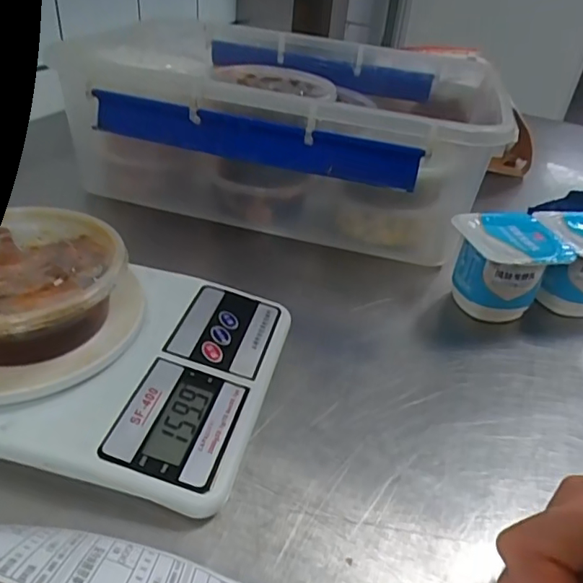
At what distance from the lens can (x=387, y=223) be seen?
42.4cm

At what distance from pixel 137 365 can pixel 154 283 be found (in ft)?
0.253

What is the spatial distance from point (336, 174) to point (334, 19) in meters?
1.827

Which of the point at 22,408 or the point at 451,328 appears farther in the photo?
the point at 451,328

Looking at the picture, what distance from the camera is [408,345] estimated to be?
1.172ft

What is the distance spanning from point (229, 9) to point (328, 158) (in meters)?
0.701

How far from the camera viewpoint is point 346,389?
1.070 feet

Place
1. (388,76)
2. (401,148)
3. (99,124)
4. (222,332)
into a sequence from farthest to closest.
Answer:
1. (388,76)
2. (99,124)
3. (401,148)
4. (222,332)

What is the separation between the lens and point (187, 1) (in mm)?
832

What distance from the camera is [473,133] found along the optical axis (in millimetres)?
350

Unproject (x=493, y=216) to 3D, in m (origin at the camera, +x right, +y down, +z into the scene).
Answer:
(0.149, -0.055, 0.387)

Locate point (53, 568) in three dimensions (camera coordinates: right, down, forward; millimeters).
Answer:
(-82, 96, 181)

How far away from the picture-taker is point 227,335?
1.034 feet

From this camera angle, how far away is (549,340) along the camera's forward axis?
0.374 m

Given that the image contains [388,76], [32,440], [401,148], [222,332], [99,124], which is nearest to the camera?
[32,440]

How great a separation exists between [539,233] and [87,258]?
1.000 ft

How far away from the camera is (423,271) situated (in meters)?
0.430

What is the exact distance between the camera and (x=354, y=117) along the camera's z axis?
1.177ft

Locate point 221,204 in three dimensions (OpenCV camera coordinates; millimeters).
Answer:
(-61, -75, 451)

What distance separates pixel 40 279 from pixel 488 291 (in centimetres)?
28.2

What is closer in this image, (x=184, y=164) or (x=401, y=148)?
(x=401, y=148)

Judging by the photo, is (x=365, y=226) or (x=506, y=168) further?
(x=506, y=168)

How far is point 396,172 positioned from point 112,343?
0.727 feet
